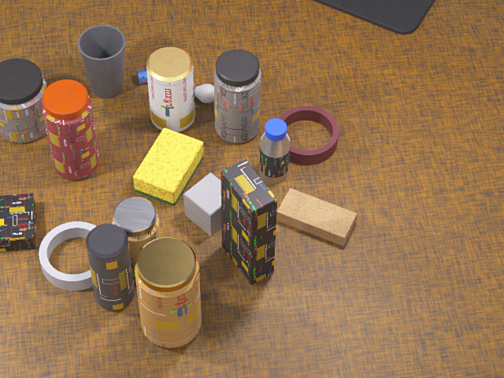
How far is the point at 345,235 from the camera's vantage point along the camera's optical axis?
65.58 inches

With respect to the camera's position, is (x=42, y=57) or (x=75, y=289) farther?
(x=42, y=57)

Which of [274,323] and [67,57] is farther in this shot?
[67,57]

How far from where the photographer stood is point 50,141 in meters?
1.69

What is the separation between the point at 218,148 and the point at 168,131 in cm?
8.0

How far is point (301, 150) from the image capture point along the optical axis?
174.9cm

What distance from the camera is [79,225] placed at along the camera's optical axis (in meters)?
1.67

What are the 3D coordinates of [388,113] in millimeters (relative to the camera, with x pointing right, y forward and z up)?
(205, 1824, 114)

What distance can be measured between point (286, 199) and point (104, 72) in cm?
33.1

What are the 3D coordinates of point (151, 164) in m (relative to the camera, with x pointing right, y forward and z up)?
(-0.142, 1.715, 0.034)

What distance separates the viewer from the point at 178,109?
1.75 metres

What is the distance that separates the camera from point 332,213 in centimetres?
168.7

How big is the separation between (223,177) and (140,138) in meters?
0.28

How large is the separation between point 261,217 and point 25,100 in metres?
0.41

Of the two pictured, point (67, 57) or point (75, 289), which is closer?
point (75, 289)

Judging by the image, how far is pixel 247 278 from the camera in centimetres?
164.0

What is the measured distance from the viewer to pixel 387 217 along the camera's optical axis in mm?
1711
